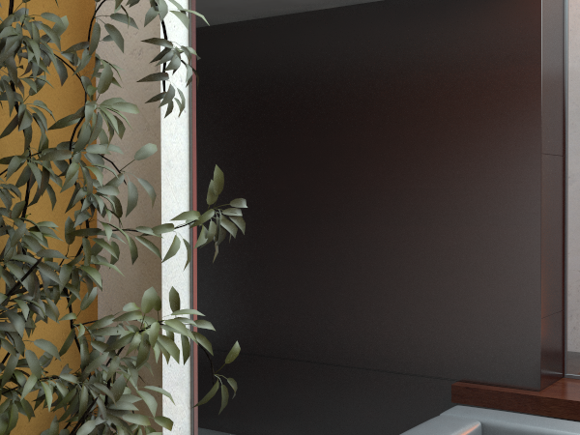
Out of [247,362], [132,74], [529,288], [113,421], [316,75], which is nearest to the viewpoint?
[113,421]

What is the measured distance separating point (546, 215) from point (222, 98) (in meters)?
2.49

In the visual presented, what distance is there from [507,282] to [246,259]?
1.93 meters

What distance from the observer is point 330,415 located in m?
5.81

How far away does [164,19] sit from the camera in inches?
91.7

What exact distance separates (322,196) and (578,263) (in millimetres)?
1694

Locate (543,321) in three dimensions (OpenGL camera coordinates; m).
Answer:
(1.49, -0.61, -5.04)

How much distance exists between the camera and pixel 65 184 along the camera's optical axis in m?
1.92

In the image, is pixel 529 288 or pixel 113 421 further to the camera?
pixel 529 288

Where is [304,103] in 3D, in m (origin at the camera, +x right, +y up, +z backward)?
(0.10, 0.78, -5.86)

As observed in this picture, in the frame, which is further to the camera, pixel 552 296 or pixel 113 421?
pixel 552 296

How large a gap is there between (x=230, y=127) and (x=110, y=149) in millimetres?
4151

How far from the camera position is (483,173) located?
16.9ft

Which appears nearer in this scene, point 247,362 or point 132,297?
point 132,297

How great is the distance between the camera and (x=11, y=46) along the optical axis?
6.07 ft

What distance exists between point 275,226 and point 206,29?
61.9 inches

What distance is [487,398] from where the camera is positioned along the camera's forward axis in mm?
5071

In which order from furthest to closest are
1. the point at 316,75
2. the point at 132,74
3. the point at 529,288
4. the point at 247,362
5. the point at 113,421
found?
the point at 247,362 > the point at 316,75 > the point at 529,288 > the point at 132,74 > the point at 113,421

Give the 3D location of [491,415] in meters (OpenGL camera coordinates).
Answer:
(0.99, -0.97, -4.20)

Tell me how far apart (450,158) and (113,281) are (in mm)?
3244

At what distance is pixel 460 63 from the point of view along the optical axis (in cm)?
522

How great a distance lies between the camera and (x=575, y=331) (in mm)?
5344

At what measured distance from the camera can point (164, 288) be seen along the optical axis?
234cm
